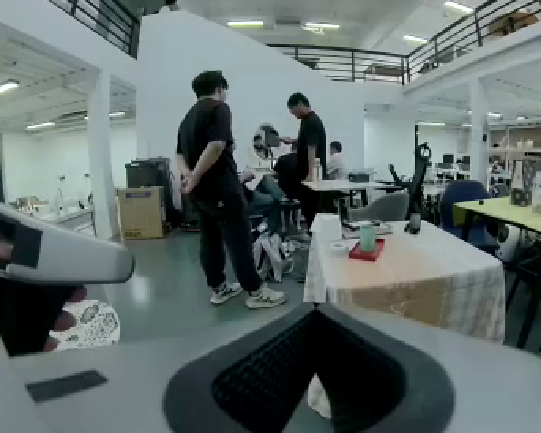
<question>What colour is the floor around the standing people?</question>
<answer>Grey-green</answer>
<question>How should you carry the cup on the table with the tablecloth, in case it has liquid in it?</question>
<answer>Keep it upright and move slowly</answer>
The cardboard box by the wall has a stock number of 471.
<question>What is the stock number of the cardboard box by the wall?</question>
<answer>The cardboard box's stock number is 471.</answer>
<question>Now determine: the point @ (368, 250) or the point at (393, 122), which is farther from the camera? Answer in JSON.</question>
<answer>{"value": "point at (393, 122)"}</answer>
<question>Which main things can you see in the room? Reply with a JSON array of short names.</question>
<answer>["people", "tables", "cup", "chairs", "cardboard box", "tablecloth", "railings", "ceiling lights"]</answer>
